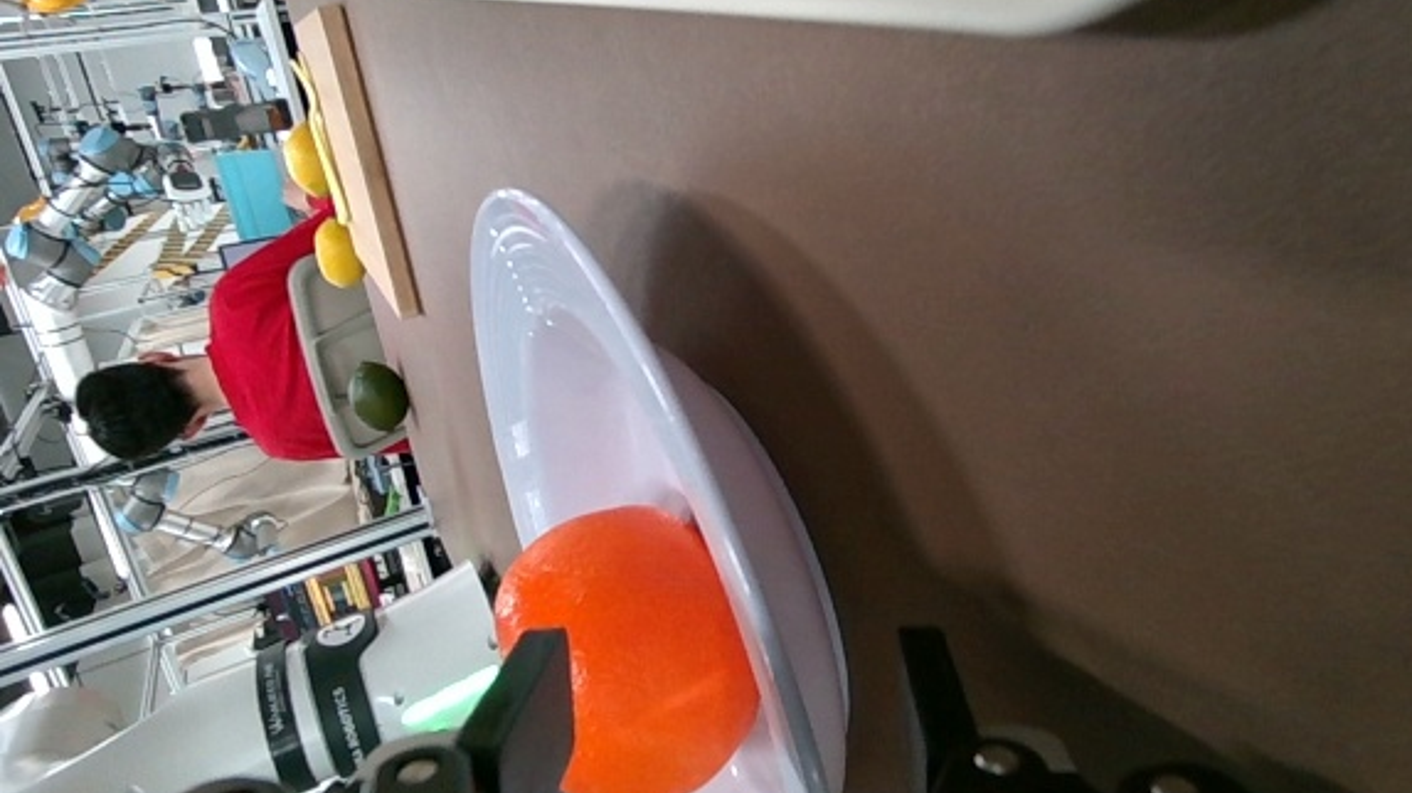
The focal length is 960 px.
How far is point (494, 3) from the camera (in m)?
0.319
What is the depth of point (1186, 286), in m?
0.101
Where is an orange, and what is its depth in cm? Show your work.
Location: (627, 661)
Edge pixels: (567, 521), (693, 791)
Span in the image = √((693 - 567)² + (791 - 521)²) = 298 px
Actual span ≈ 6.6 cm
Depth = focal length × actual span / span in the image = 960 × 6.6 / 298 = 21.3 cm
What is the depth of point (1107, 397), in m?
0.116
